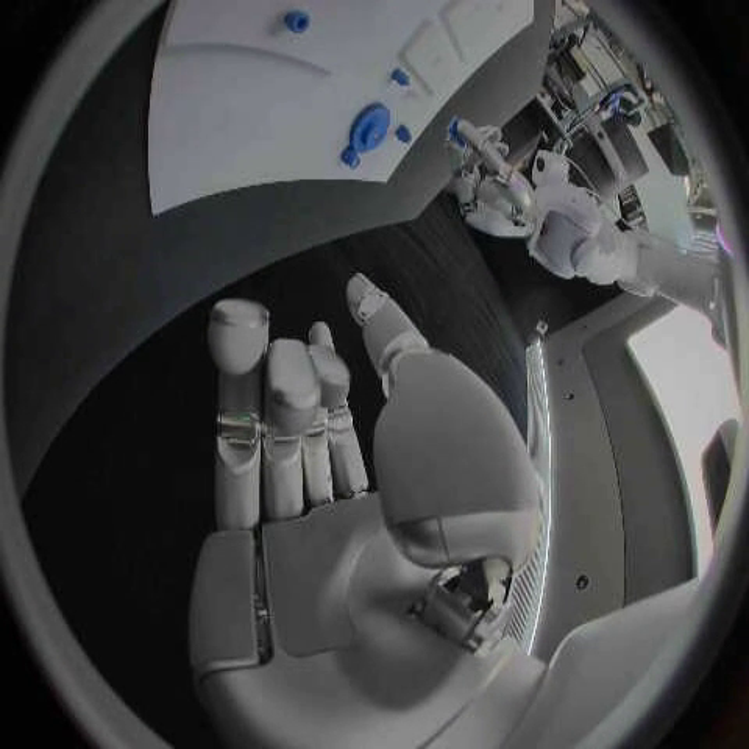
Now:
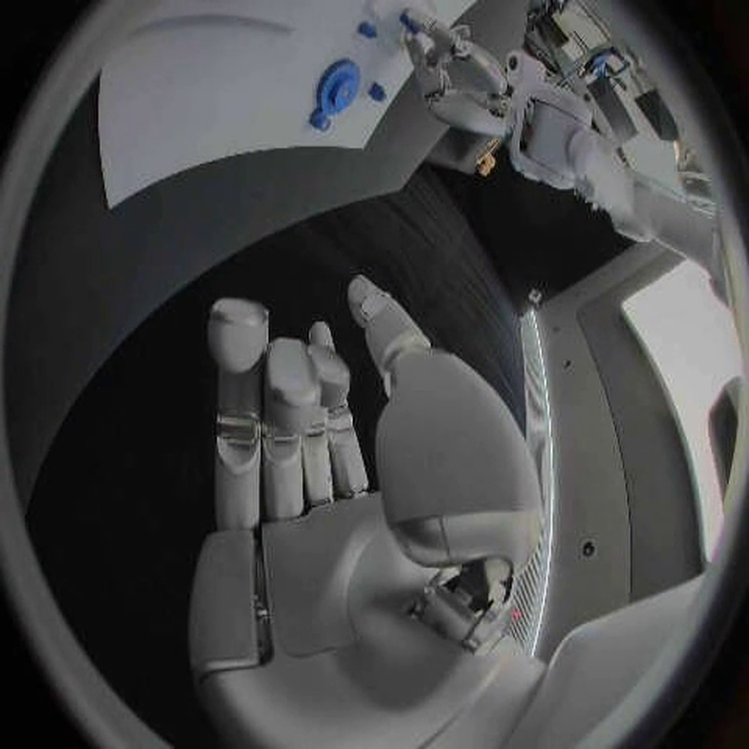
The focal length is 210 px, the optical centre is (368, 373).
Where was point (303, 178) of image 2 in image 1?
[329, 206]
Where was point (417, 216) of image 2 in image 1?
[430, 241]
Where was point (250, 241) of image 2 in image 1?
[275, 259]
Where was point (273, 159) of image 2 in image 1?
[305, 189]
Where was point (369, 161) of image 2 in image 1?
[390, 193]
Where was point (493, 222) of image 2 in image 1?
[504, 251]
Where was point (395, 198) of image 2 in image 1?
[411, 226]
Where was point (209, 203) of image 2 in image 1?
[244, 224]
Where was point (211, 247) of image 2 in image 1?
[240, 262]
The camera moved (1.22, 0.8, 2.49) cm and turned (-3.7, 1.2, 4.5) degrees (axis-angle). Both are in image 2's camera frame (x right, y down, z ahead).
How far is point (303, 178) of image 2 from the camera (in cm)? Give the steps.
In image 1: (329, 206)
Lens distortion: too large to triangulate
Depth ≈ 27.2 cm
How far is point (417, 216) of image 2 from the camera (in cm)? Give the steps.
In image 1: (430, 241)
Lens distortion: too large to triangulate
Depth ≈ 160.7 cm
